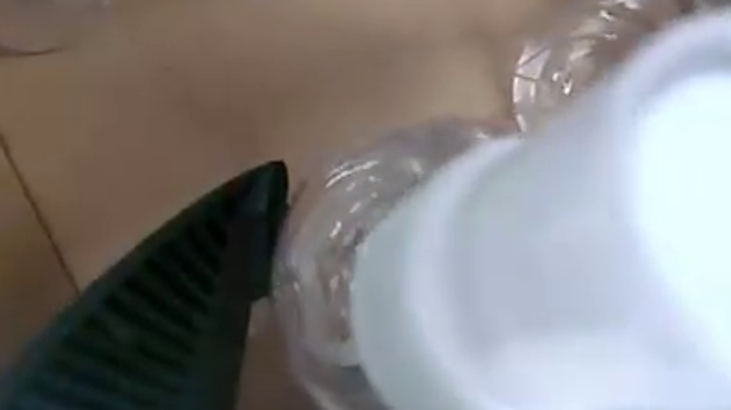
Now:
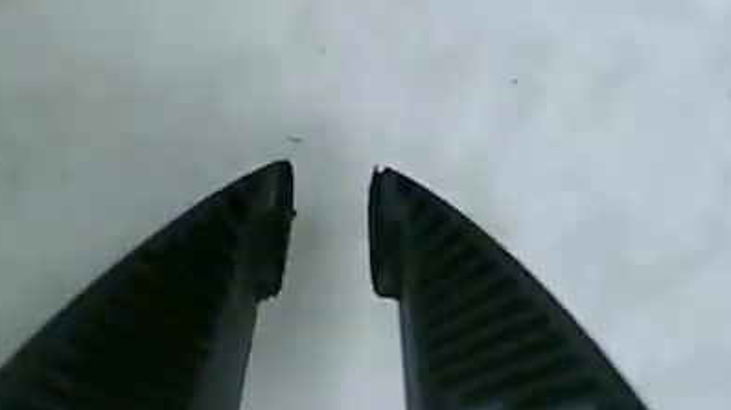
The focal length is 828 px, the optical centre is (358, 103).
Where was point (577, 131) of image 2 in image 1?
out of view
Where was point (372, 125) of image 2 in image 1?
out of view
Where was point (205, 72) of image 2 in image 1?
out of view
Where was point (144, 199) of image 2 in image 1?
out of view
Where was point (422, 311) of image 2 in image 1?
on the gripper
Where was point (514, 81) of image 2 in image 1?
out of view
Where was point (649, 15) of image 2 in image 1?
out of view
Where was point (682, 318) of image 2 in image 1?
out of view
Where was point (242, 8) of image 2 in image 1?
out of view
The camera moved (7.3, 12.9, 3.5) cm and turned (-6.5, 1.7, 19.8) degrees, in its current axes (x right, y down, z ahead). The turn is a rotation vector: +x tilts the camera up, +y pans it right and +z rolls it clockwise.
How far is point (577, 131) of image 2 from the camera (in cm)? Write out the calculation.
Match in image 1: out of view, so can't triangulate
Estimated depth ≈ 15.1 cm
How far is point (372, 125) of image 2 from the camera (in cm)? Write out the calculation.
Match in image 1: out of view, so can't triangulate
Estimated depth ≈ 15.0 cm
